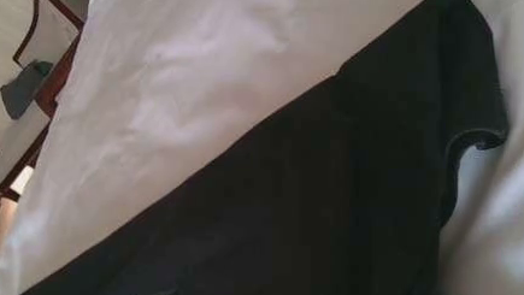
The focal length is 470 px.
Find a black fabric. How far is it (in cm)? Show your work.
Location: (19, 92)
Edge pixels: (6, 109), (38, 61)
Size in pixels = sqrt((38 - 6)**2 + (109 - 61)**2) = 58 px
True size ~ 43.9 cm
Distance = focal length * true size / size in pixels = 470 * 43.9 / 58 = 355.7 cm
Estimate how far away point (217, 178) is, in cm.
29.1
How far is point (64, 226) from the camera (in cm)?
50.6
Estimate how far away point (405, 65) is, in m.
0.218
